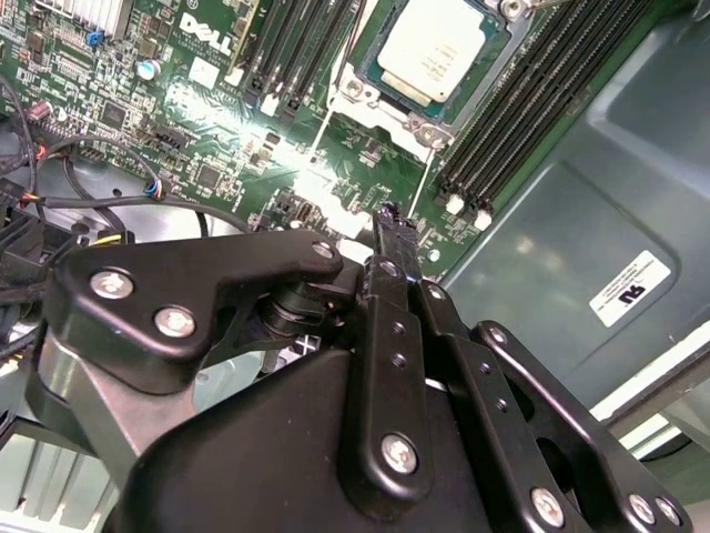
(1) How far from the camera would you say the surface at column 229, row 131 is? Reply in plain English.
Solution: From the lens, the surface at column 229, row 131 is about 24.4 centimeters away.
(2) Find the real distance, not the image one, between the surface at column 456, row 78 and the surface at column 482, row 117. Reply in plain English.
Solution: Going straight from the surface at column 456, row 78 to the surface at column 482, row 117 covers 2.7 centimeters.
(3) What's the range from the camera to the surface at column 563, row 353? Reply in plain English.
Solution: The distance from the camera to the surface at column 563, row 353 is 18.2 centimeters.
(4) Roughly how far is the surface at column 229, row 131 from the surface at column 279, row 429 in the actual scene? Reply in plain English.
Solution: The distance separating the surface at column 229, row 131 and the surface at column 279, row 429 is roughly 21.2 centimeters.
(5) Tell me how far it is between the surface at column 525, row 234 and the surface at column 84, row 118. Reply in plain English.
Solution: Between the surface at column 525, row 234 and the surface at column 84, row 118, the distance is 25.2 centimeters.
